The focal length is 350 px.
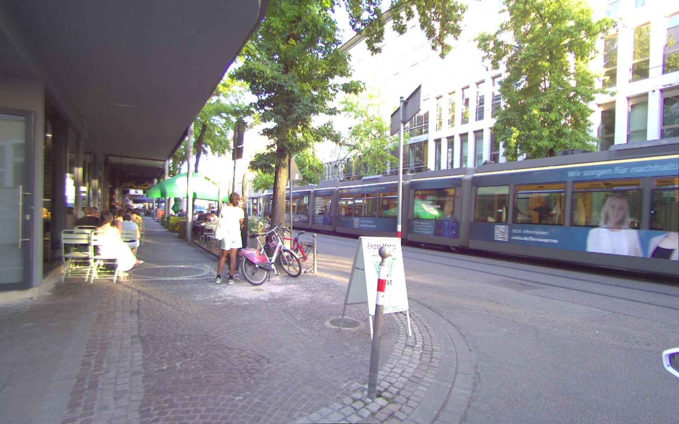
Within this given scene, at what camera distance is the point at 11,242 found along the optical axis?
187 inches

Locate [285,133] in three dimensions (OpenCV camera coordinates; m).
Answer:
(-1.35, -1.87, 8.37)

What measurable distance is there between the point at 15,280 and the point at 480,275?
8.69m

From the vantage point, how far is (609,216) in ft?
30.2

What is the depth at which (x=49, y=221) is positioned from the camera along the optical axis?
266 inches

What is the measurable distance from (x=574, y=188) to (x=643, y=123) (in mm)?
11397

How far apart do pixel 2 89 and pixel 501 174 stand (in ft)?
40.6

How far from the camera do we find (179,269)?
24.4ft

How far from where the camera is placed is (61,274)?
6213 millimetres

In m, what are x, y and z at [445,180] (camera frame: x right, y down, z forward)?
(4.18, -1.32, 14.14)

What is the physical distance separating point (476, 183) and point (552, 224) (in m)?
3.06

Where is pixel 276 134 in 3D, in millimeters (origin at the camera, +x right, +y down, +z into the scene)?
(-1447, -1706, 7666)

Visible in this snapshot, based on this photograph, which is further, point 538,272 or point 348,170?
point 348,170

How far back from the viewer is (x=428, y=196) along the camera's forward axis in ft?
48.5

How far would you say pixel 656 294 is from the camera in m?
6.83

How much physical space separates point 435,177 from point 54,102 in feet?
40.4

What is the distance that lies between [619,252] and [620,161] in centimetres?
228

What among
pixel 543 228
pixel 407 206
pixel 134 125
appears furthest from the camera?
pixel 407 206

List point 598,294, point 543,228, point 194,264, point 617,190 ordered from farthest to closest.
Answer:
1. point 543,228
2. point 617,190
3. point 194,264
4. point 598,294

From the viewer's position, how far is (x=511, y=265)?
10.2m

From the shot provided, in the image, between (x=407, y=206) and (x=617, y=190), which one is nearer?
(x=617, y=190)

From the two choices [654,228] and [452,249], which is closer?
[654,228]

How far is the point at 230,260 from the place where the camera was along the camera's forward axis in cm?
664
